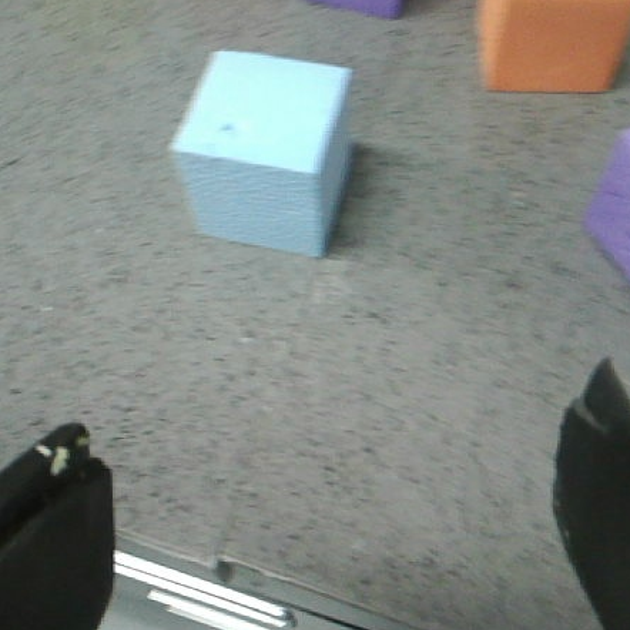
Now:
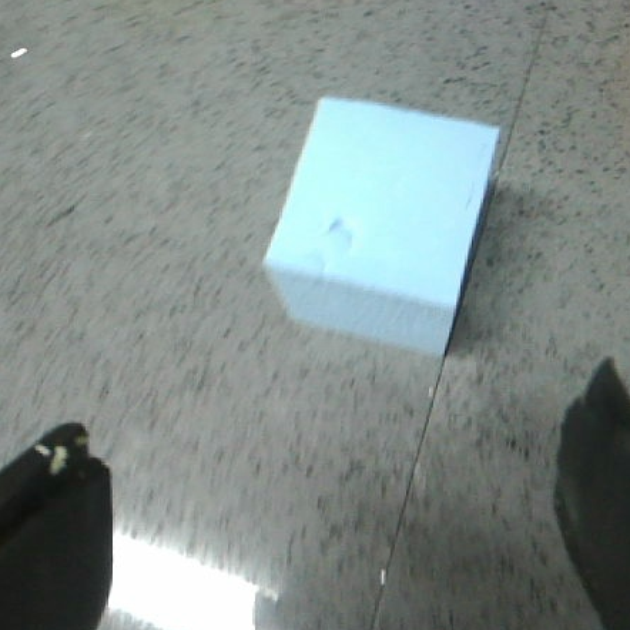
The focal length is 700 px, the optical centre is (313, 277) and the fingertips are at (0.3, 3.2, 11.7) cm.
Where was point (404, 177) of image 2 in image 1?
[279, 97]
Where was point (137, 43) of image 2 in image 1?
[76, 51]
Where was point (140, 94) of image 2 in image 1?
[78, 84]
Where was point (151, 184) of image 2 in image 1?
[85, 144]
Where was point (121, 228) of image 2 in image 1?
[59, 173]
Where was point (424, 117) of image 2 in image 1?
[295, 63]
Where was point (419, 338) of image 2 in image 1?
[299, 232]
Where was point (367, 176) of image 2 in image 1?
[251, 97]
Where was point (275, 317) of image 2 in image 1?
[186, 234]
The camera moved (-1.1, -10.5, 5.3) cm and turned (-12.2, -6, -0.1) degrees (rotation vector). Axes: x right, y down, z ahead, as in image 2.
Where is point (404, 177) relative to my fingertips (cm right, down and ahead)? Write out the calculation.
In image 1: (279, 97)
Lens distortion: small
With the camera's turn undone = (279, 97) rotated by (12.2, 6, 0.1) degrees = (353, -74)
Shift in y = -74 - 177 = -251 px
Pixels from centre = -74 - 277 = -351 px
Depth = (focal length * move down - pixels from centre * move ahead) / shift = (700 * (-10.5) - (-351) * 5.3) / (-251) = (-7350 - (-1860.3)) / (-251) = -5489.7 / (-251) = 21.9 cm
Right of the camera = (x - centre x) * depth / focal length = (404 - 313) * 21.9 / 700 = 2.8 cm
Down from the camera = (y - centre y) * depth / focal length = (177 - 277) * 21.9 / 700 = -3.1 cm
From the fingertips = (right, down, depth) - fingertips = (2.8, -3.1, 21.9) - (0.3, 3.2, 11.7) = (2.5, -6.3, 10.2) cm
Between the fingers? no
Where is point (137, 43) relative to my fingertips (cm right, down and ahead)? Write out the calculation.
In image 1: (76, 51)
Lens distortion: small
With the camera's turn undone = (76, 51) rotated by (12.2, 6, 0.1) degrees = (137, -119)
Shift in y = -119 - 43 = -162 px
Pixels from centre = -119 - 277 = -396 px
Depth = (focal length * move down - pixels from centre * move ahead) / shift = (700 * (-10.5) - (-396) * 5.3) / (-162) = (-7350 - (-2098.8)) / (-162) = -5251.2 / (-162) = 32.4 cm
Right of the camera = (x - centre x) * depth / focal length = (137 - 313) * 32.4 / 700 = -8.1 cm
Down from the camera = (y - centre y) * depth / focal length = (43 - 277) * 32.4 / 700 = -10.8 cm
From the fingertips = (right, down, depth) - fingertips = (-8.1, -10.8, 32.4) - (0.3, 3.2, 11.7) = (-8.4, -14.0, 20.7) cm
Between the fingers? no
